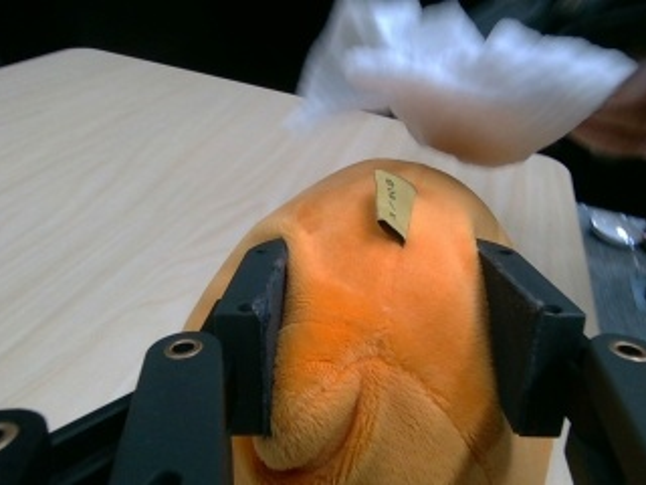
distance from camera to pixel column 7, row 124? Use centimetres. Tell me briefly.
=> The camera sees pixel column 7, row 124 at a depth of 38.5 centimeters.
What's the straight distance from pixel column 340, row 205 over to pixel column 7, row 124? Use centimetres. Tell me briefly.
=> From pixel column 340, row 205 to pixel column 7, row 124 it is 39.8 centimeters.
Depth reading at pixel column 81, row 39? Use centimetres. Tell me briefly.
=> The camera is separated from pixel column 81, row 39 by 106.3 centimeters.
